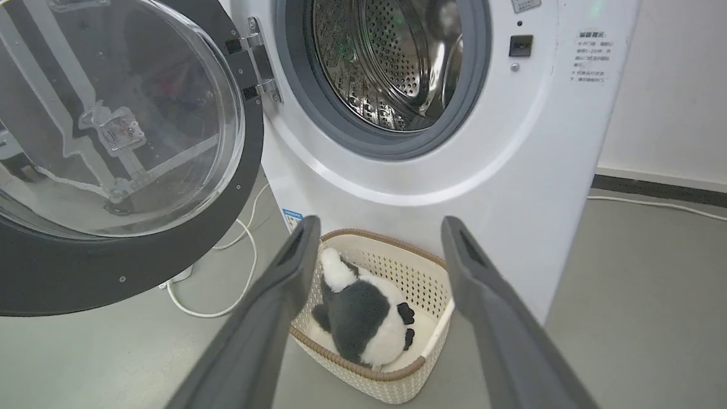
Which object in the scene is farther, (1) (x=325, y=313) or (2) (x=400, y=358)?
(1) (x=325, y=313)

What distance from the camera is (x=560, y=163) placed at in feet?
1.132

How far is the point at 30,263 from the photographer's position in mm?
291

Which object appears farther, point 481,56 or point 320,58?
point 320,58

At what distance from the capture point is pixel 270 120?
60.0 centimetres

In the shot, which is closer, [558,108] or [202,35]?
[558,108]

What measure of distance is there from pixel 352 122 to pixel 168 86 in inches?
11.48

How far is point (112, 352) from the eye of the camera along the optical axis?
0.672 metres

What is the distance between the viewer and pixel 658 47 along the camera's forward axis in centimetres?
60.8

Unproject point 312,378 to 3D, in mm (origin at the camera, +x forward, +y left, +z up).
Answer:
(548, 93, -316)

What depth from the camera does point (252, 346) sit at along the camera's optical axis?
66mm

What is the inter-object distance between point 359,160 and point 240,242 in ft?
1.808

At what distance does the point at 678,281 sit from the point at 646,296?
0.087 m

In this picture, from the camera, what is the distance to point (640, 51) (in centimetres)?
62.8

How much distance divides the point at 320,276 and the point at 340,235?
0.097 meters

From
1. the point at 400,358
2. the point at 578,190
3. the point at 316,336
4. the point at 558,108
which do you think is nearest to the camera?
the point at 558,108

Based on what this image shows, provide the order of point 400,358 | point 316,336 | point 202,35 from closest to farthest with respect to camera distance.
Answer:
point 202,35 → point 400,358 → point 316,336

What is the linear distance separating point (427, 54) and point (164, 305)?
35.45 inches

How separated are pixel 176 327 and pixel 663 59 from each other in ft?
4.070

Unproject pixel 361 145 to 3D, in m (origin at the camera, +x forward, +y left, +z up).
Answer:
(0.526, 0.005, 0.103)

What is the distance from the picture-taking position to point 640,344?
0.491m

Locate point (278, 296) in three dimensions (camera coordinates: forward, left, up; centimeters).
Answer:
(8.0, 2.2, -2.4)

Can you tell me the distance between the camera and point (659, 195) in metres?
0.746
